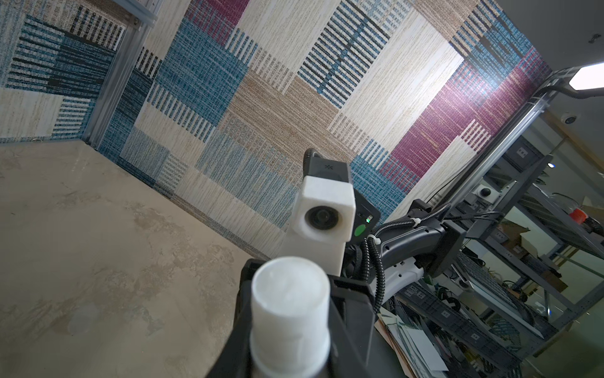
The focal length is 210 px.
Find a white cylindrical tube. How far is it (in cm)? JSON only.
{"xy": [290, 343], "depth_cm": 5.5}
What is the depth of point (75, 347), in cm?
28.0
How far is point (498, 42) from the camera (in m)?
0.569
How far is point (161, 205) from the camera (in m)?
0.600
